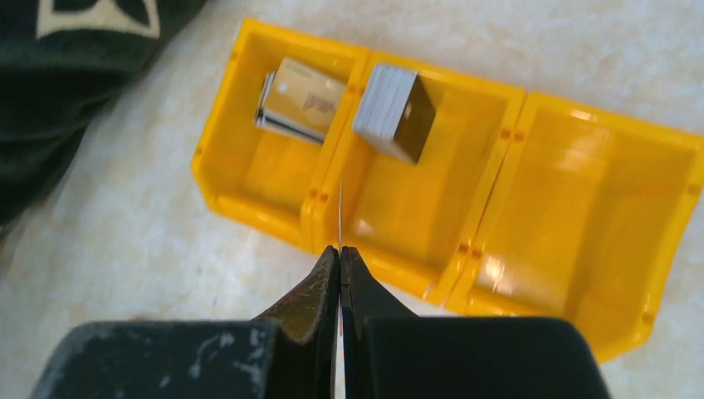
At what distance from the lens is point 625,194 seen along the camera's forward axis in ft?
0.940

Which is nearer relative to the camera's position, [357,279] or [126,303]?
[357,279]

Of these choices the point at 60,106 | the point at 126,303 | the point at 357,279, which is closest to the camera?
the point at 357,279

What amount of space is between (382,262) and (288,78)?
0.191 m

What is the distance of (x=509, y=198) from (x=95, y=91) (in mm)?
431

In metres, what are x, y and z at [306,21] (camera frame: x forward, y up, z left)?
(0.381, 0.192, 0.049)

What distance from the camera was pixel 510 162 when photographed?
0.255m

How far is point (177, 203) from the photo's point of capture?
1.326ft

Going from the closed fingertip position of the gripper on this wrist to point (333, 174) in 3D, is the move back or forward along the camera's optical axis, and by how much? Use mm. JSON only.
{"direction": "forward", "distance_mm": 134}

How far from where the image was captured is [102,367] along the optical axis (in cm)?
3.1

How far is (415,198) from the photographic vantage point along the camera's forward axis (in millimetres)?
342

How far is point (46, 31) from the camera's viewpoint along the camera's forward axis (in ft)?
1.019

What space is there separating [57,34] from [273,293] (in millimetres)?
310

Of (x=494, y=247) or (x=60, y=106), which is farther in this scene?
(x=60, y=106)

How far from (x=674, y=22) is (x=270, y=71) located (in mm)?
360

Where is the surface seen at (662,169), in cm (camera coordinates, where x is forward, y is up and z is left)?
(24.7, 2.2, -21.6)

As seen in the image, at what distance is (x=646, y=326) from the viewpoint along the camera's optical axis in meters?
0.231

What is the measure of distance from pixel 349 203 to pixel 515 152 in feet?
0.492

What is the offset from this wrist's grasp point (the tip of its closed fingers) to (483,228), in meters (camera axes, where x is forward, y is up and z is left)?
(0.104, 0.002, -0.097)

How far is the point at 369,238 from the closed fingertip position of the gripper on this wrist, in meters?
0.203

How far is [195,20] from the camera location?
41.4 cm

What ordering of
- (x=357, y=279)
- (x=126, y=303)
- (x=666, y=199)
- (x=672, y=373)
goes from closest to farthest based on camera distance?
1. (x=357, y=279)
2. (x=666, y=199)
3. (x=672, y=373)
4. (x=126, y=303)

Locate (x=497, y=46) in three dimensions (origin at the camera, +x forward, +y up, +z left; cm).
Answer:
(33.4, 14.6, -13.6)

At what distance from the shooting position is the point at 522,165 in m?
0.322

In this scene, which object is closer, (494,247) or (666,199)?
(666,199)

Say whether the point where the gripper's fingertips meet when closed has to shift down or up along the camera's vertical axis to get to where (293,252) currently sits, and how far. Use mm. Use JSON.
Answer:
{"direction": "down", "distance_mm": 31}

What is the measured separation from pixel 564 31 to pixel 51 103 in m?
0.498
